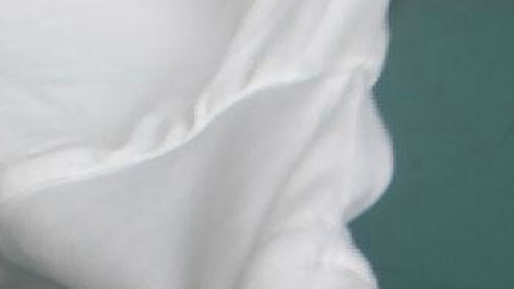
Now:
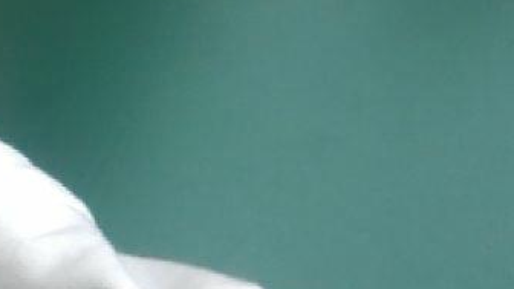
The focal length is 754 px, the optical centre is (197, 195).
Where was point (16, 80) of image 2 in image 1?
out of view
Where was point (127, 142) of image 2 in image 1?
out of view
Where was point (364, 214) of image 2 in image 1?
out of view
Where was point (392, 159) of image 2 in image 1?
out of view
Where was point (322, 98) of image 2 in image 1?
out of view
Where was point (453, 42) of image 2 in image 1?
out of view
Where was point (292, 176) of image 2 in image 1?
out of view
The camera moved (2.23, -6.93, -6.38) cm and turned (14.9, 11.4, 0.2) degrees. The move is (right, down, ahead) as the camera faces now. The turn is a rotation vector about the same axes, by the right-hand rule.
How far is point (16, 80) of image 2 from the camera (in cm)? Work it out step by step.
In image 1: out of view, so can't triangulate
Depth by eye ≈ 42.3 cm
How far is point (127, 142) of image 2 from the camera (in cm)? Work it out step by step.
In image 1: out of view, so can't triangulate
Depth by eye ≈ 41.3 cm
